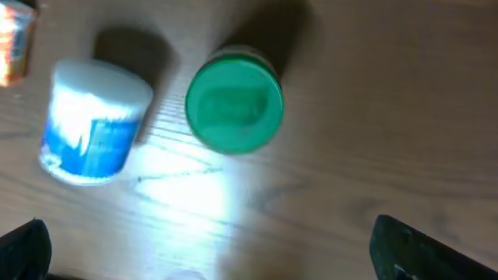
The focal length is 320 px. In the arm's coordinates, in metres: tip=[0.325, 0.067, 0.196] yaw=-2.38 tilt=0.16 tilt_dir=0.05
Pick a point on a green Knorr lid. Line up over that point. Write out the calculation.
Green Knorr lid: at (234, 97)
Where the gripper would land: (228, 121)
Gap right in the picture ~ 0.004 m
Gap up in the picture ~ 0.017 m
Picture right, in the arm's axes = (cos(yaw), sin(yaw)) = (cos(-2.38), sin(-2.38)) = (-0.724, -0.690)
Picture up, in the arm's axes = (-sin(yaw), cos(yaw)) = (0.690, -0.724)
Move = gap right * picture right + gap up * picture up = 0.004 * (-0.724, -0.690) + 0.017 * (0.690, -0.724) = (0.009, -0.015) m
New position = tip + move = (0.325, 0.067) + (0.009, -0.015) = (0.334, 0.052) m
Length of the move = sqrt(0.009**2 + (-0.015)**2) = 0.017 m
Lined up already (within 0.02 m)? 0.017 < 0.02, so yes
